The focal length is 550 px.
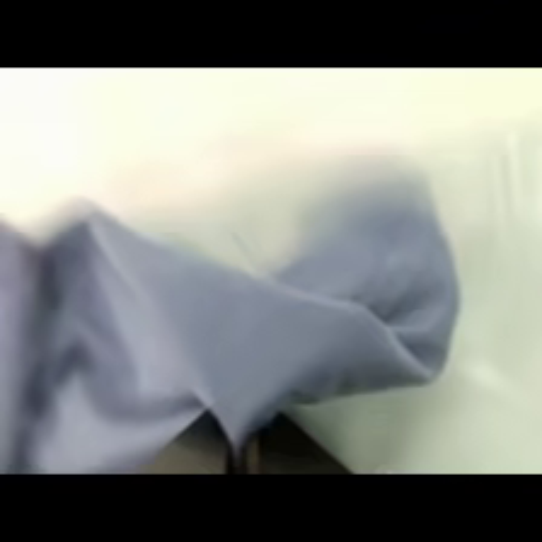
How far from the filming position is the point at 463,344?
19.6cm

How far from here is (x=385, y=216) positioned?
0.20 metres

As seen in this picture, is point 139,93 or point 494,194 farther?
point 139,93

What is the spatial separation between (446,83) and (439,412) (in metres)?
0.11

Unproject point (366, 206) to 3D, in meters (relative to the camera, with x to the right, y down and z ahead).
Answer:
(0.048, -0.035, 0.202)

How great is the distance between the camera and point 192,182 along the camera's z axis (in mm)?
240

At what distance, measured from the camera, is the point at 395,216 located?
19.7 centimetres

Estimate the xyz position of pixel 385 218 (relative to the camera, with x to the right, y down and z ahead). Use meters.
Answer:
(0.054, -0.030, 0.199)

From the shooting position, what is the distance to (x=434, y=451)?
21.0 centimetres

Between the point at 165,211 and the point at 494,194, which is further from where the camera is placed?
the point at 165,211

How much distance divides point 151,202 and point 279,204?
0.06 meters

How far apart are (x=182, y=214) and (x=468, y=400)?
138 millimetres

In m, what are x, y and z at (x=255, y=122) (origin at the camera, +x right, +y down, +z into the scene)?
(0.008, -0.070, 0.215)

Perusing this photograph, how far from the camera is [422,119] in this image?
17.8cm

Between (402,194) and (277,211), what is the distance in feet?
0.17

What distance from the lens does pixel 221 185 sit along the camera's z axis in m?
0.23

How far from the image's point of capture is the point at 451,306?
0.19 metres

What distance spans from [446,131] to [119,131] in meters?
0.15

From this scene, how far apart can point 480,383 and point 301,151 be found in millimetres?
106

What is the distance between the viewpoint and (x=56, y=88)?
0.27 m

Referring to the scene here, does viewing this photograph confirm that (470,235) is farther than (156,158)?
No
